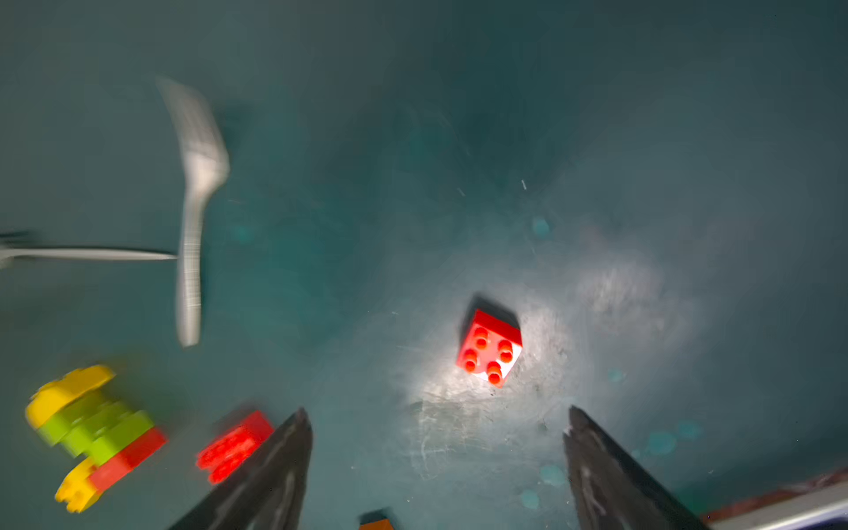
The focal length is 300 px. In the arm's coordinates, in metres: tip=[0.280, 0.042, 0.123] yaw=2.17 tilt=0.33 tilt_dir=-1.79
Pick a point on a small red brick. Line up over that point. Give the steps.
Small red brick: pixel (490, 348)
Spot straight below the gripper: (469, 305)
Offset right in the image ≈ 0.016 m
Offset up in the image ≈ -0.019 m
Image right, in the arm's axes = (cos(yaw), sin(yaw)) = (cos(2.17), sin(2.17)) = (-0.564, 0.826)
Image up, in the arm's axes = (-sin(yaw), cos(yaw)) = (-0.826, -0.564)
Move = offset right × image right + offset up × image up = 0.016 × (-0.564, 0.826) + (-0.019) × (-0.826, -0.564) = (0.007, 0.024) m
Target = tip + move = (0.280, 0.042) + (0.007, 0.024) = (0.287, 0.066) m
Distance to move = √(0.007² + 0.024²) = 0.025 m
Lined up before the move (within 0.02 m)? 0.025 ≥ 0.02, so no
